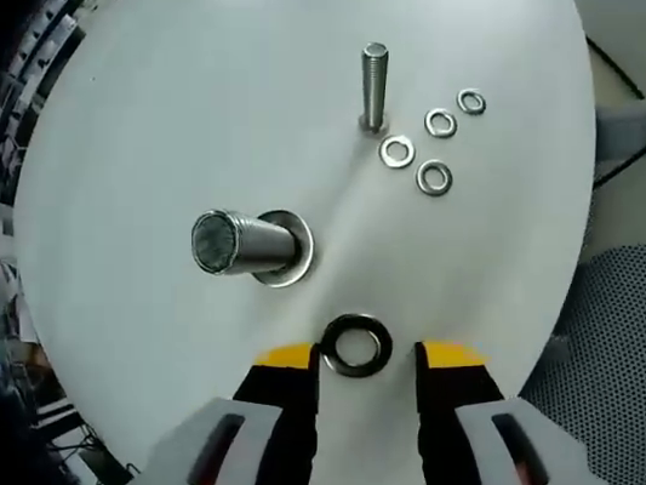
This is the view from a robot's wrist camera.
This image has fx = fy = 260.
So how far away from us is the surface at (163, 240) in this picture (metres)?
Approx. 0.151 m

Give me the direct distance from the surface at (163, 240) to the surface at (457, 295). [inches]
Approx. 7.2 in

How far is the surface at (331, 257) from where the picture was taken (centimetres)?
Approx. 13.1 cm

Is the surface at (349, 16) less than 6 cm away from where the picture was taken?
No

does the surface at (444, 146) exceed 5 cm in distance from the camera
Yes

